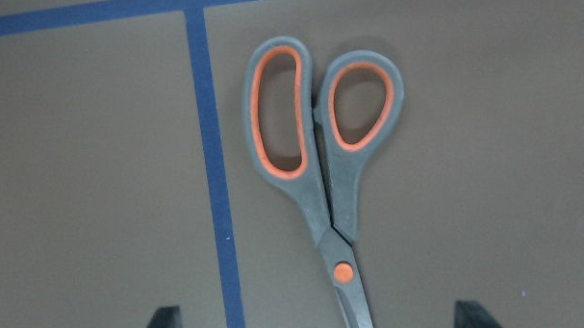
Q1. Estimate the straight-line distance from the gripper tips to the handle at (302, 182). I need it in cm. Number only.
A1. 7.5

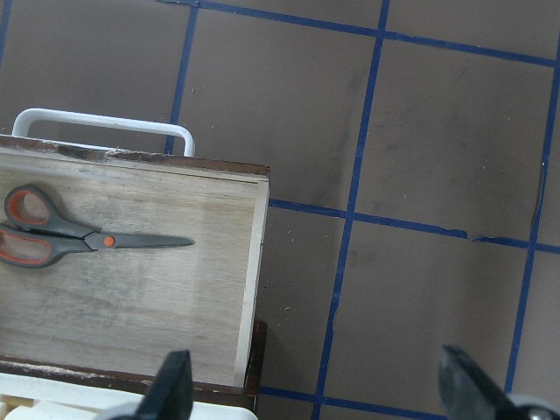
Q2. Estimate the straight-line distance from the gripper tips to the handle at (30, 209). I need it in cm. Number only.
A2. 36.0

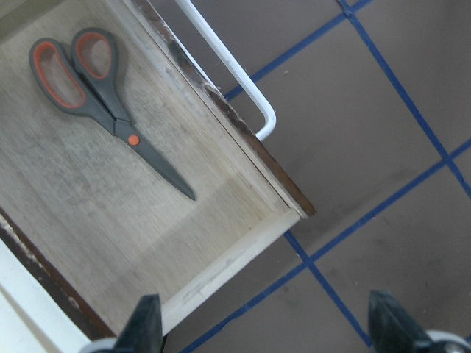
Q3. Estimate the straight-line distance from the gripper tips to the white bar handle at (200, 23). I need it in cm. Number only.
A3. 24.5

